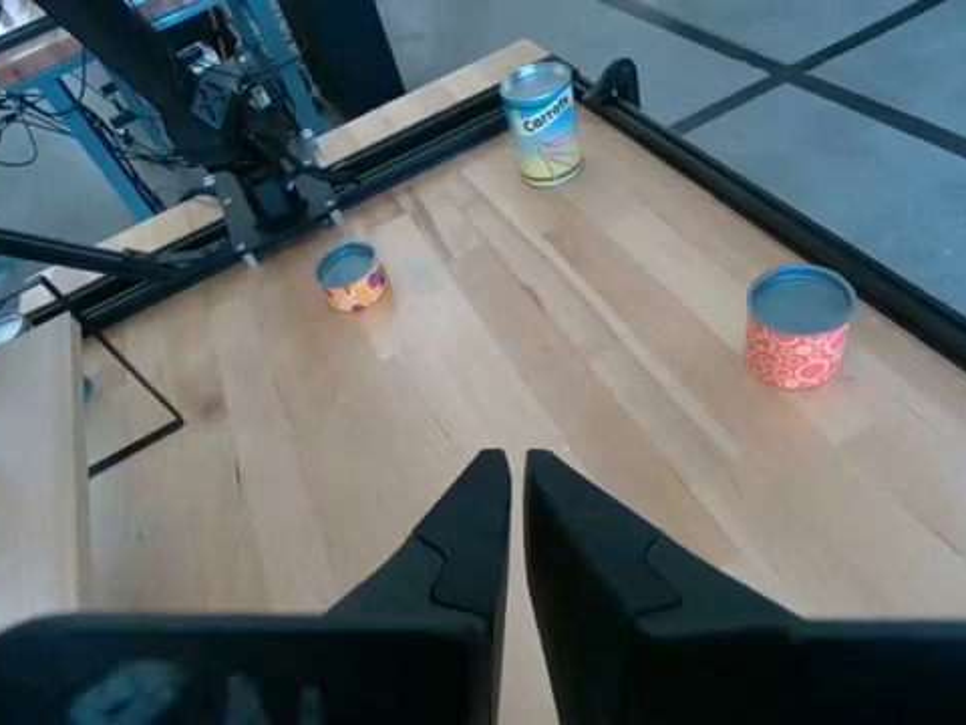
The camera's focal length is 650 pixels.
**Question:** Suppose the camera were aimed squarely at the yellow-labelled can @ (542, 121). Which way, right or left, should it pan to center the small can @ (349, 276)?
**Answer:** left

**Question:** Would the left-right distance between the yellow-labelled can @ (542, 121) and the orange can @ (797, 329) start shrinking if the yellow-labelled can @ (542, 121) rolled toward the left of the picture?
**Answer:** no

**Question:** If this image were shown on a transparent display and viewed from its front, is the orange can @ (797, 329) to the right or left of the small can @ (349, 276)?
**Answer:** right

